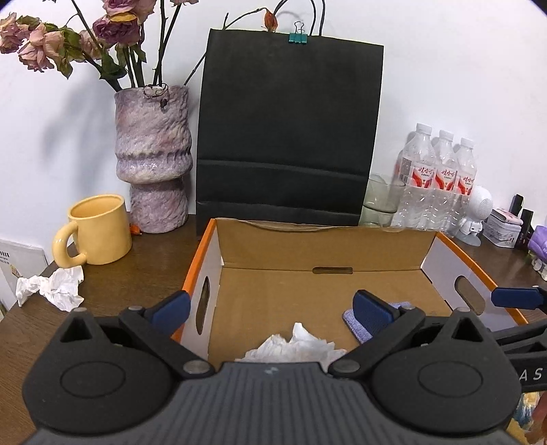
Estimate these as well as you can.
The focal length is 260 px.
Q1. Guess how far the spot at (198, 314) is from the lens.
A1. ~202 millimetres

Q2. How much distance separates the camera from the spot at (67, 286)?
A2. ~235 millimetres

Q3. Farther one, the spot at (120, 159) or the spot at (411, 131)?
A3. the spot at (411, 131)

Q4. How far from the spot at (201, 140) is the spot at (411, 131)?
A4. ~396 millimetres

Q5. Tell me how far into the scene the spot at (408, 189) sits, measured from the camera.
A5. ~434 millimetres

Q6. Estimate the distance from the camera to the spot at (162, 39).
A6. ~244 millimetres

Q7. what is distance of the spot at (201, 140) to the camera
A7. ~337 millimetres

